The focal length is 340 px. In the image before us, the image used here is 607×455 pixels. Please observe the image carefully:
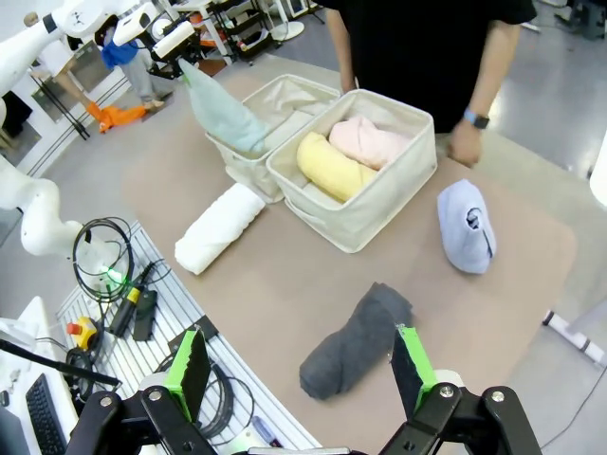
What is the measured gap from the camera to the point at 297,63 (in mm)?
2680

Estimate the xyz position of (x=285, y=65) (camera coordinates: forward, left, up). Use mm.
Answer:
(2702, 160, 1438)

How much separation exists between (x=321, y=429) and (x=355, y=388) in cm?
9.0

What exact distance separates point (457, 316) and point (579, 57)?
2.980m

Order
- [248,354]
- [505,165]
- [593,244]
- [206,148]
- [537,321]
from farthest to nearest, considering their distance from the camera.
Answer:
[505,165], [593,244], [206,148], [248,354], [537,321]

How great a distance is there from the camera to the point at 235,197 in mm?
723

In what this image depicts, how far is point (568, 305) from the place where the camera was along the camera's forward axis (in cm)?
123.3

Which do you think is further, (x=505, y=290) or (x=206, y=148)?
(x=206, y=148)

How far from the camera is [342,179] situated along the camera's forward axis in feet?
2.133

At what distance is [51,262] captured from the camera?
238.7 cm

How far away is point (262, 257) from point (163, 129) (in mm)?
2568

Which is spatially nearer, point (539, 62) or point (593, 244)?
point (593, 244)

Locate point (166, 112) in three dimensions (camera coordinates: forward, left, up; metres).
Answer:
(2.951, 1.307, 1.158)

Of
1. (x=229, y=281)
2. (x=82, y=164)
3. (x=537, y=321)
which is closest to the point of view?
(x=537, y=321)

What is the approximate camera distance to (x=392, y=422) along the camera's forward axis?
0.477 m

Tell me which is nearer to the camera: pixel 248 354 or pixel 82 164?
pixel 248 354

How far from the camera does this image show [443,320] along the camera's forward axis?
537mm

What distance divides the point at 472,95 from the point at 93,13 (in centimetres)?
77.9

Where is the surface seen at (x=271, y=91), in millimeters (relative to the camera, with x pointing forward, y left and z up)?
(850, 86, 375)

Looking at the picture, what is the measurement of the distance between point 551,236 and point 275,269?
21.75 inches

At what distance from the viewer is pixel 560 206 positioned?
57.94 inches

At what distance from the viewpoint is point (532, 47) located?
2.132 meters

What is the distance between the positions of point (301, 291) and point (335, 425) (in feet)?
0.835
